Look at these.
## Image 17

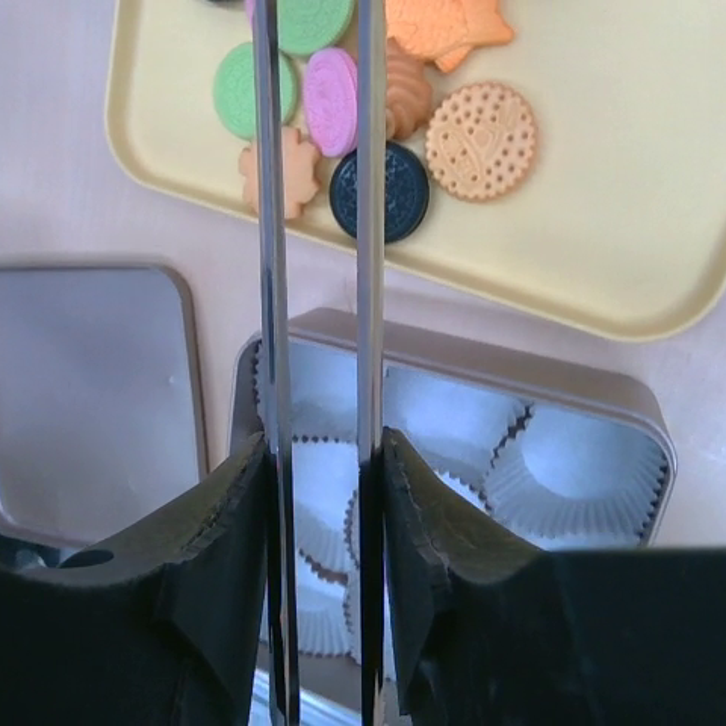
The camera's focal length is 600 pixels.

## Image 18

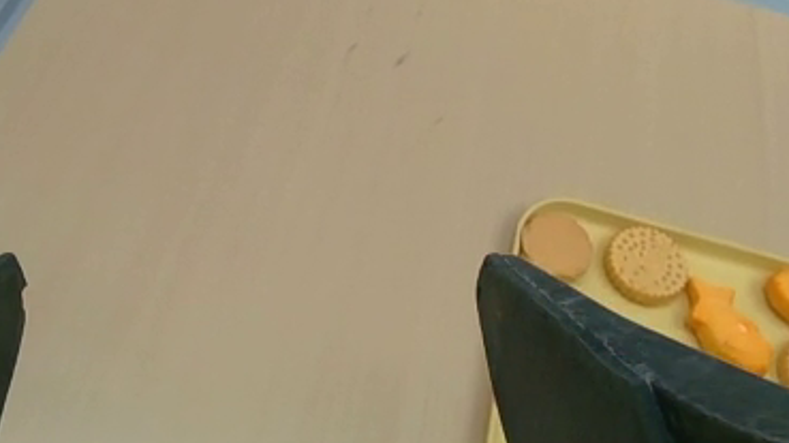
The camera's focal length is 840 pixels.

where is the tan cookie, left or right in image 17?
right
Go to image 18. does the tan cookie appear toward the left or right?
right
